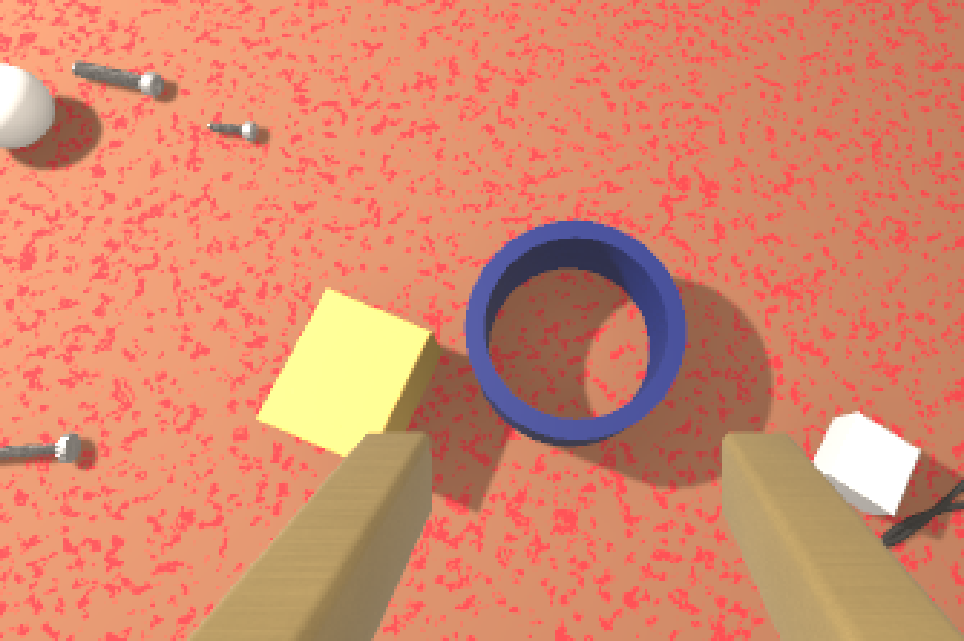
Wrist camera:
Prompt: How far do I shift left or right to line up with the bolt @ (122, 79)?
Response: 0.229m to the left.

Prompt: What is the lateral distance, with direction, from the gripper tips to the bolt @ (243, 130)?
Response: 0.166m to the left.

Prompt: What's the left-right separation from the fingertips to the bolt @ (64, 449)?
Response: 0.214m to the left.

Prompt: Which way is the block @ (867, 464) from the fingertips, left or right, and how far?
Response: 0.123m to the right.

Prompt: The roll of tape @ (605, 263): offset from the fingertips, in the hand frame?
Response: 0.013m to the right, 0.023m up and 0.198m forward.

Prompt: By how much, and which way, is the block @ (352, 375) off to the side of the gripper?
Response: 0.089m to the left.

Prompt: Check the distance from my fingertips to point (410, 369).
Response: 0.164m.

